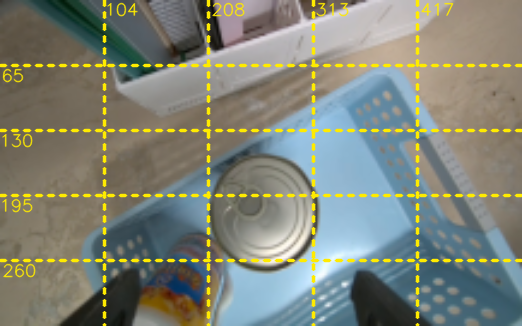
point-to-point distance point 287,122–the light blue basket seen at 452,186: 138 mm
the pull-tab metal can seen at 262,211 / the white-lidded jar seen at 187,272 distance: 77 mm
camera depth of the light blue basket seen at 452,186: 186 mm
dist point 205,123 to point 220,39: 102 mm
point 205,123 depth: 261 mm
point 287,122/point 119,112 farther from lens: point 119,112
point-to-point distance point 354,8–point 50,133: 347 mm
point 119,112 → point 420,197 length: 337 mm
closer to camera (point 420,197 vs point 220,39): point 220,39
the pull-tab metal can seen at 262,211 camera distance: 150 mm
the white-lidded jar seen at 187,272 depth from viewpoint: 170 mm
